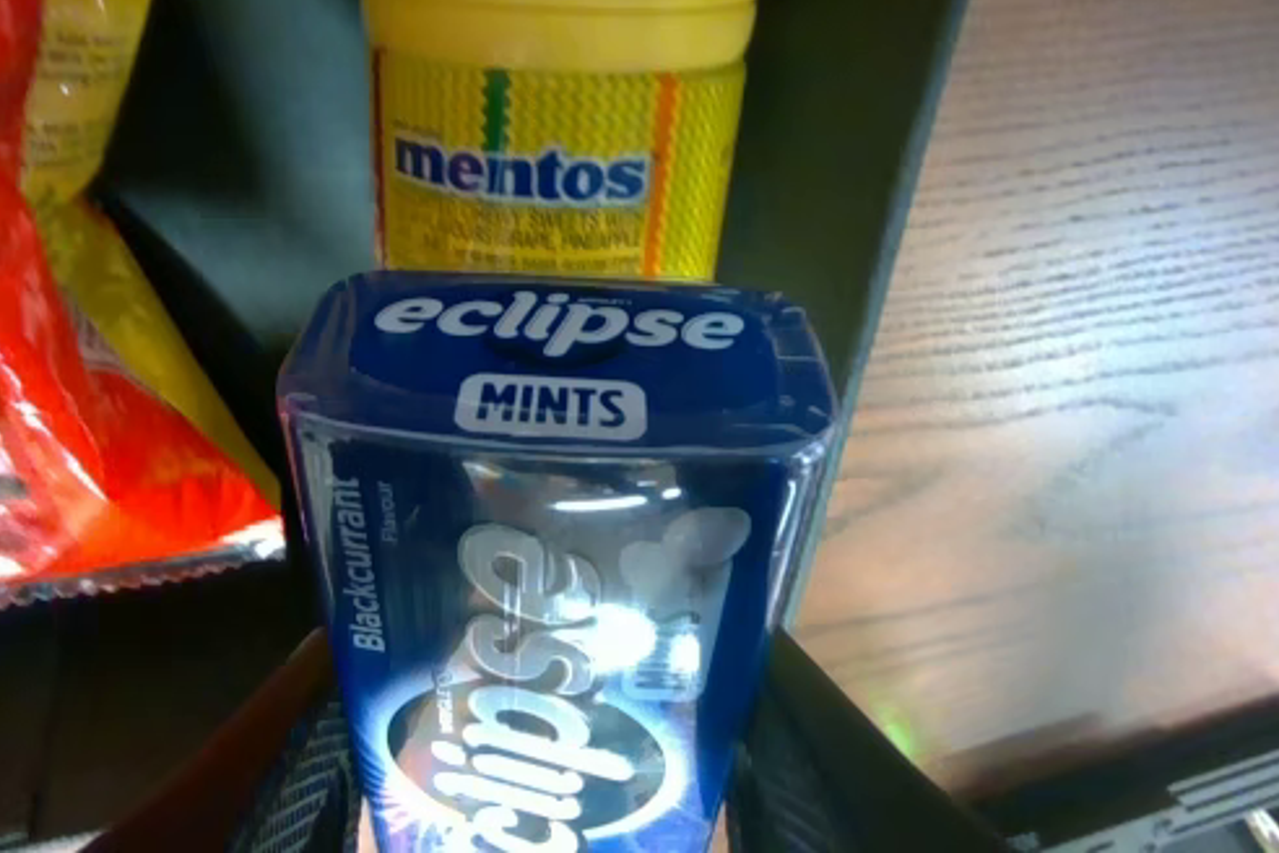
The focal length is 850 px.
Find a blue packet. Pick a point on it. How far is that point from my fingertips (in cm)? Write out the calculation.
Where the fingertips would meet: at (525, 690), depth ≈ 9.5 cm
Blue packet: at (562, 433), depth ≈ 6.0 cm
Ahead = object depth - fingertip depth = 6.0 - 9.5 = -3.5 cm
Right of the fingertips ≈ 0.3 cm
Down from the fingertips ≈ -3.1 cm
Straight-line distance = √(ahead² + right² + down²) = √((-3.5)² + 0.3² + (-3.1)²) = 4.7 cm
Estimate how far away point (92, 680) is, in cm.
13.7
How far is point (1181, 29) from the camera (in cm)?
19.5
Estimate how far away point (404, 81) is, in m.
0.11
